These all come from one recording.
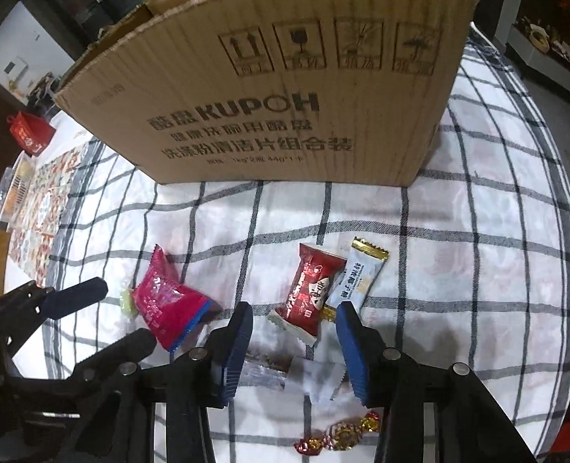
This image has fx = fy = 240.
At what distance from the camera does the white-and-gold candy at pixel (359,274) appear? 152 mm
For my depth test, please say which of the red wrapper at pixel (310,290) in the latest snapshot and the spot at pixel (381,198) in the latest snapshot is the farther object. the spot at pixel (381,198) in the latest snapshot
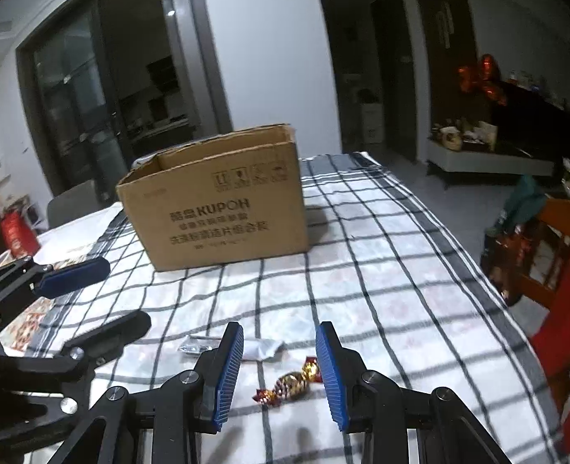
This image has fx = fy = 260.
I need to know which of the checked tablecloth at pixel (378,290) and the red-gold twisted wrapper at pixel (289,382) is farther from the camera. the checked tablecloth
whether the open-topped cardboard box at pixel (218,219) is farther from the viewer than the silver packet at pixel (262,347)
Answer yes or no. yes
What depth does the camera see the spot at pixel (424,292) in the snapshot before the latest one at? 146 mm
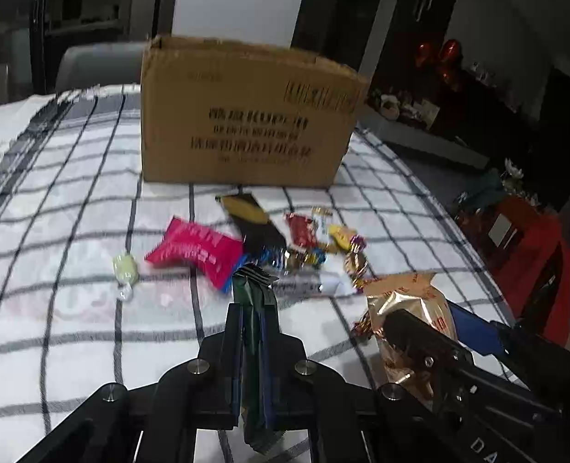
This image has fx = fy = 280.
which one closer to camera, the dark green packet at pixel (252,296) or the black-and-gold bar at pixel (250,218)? the dark green packet
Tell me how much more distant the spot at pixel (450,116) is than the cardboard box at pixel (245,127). 2199 mm
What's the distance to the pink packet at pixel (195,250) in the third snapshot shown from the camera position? 209 mm
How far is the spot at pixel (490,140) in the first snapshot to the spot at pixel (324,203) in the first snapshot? 185 mm
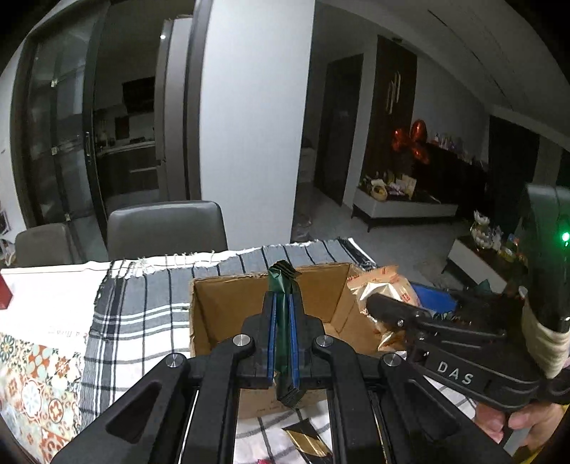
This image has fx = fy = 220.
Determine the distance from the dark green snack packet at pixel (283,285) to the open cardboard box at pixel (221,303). 187 mm
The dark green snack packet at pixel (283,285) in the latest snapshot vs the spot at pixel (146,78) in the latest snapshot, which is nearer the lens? the dark green snack packet at pixel (283,285) in the latest snapshot
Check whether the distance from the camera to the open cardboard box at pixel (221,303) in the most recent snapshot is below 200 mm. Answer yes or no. no
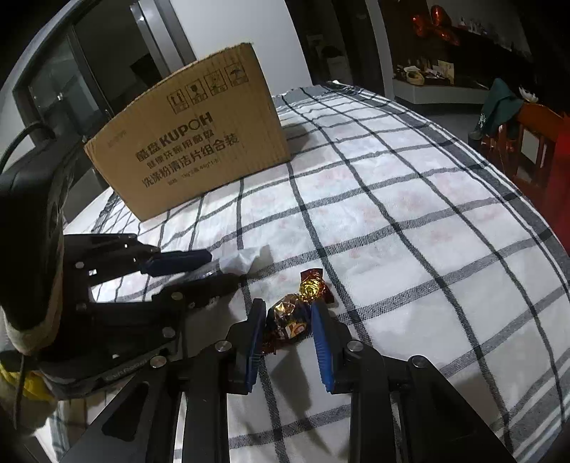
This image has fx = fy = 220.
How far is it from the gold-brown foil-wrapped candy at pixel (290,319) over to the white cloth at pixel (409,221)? 116 mm
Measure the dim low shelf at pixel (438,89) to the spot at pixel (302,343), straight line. 2497 mm
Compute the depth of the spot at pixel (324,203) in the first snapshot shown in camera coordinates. 183 mm
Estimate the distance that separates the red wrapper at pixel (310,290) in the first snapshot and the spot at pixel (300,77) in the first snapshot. 118 mm
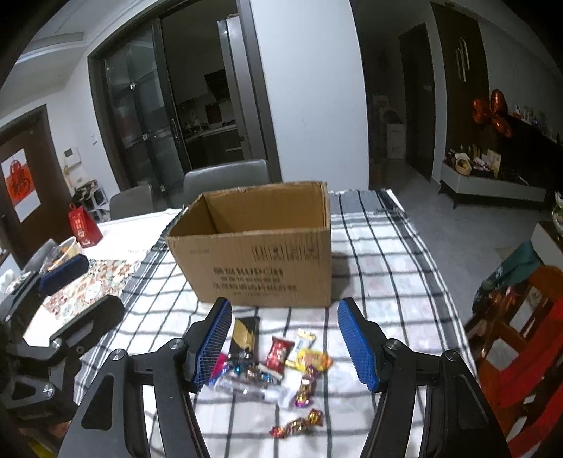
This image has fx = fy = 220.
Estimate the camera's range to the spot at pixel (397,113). 2622 mm
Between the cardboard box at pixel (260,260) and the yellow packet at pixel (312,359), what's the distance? 146 mm
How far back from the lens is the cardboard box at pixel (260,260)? 278 mm
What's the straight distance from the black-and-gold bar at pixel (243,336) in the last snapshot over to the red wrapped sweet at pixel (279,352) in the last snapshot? 60 mm
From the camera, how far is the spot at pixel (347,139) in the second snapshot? 3344 mm
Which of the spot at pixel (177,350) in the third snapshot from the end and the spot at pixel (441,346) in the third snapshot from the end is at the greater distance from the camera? the spot at pixel (177,350) in the third snapshot from the end
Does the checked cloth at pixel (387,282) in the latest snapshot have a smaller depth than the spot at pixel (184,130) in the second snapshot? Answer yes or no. yes
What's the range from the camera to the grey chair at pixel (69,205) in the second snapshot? 756 mm
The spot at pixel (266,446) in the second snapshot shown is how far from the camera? 147 mm
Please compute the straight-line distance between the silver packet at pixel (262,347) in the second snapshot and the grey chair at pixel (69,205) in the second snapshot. 1027 mm
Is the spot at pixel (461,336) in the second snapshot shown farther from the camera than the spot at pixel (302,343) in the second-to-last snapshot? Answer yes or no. yes
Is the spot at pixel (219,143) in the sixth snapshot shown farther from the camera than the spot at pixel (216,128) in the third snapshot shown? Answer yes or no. yes
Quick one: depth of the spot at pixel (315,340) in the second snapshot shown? 230 mm
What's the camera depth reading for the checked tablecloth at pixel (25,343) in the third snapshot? 131 mm
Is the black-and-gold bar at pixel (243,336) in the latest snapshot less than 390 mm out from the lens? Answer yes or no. yes
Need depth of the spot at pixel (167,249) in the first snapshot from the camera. 205 mm
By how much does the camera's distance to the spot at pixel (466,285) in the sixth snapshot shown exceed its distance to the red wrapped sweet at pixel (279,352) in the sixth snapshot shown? 772 mm
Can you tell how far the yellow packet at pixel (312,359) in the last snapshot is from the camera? 251 mm
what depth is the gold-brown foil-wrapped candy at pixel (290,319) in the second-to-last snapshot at 117 mm
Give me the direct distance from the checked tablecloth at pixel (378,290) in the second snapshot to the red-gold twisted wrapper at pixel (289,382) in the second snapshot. 148 mm
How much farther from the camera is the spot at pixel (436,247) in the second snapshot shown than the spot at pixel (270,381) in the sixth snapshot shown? 80 mm
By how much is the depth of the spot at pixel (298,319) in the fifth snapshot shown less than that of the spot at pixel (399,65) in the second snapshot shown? 2148 mm
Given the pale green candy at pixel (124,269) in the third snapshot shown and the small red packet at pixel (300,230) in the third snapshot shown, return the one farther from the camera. the small red packet
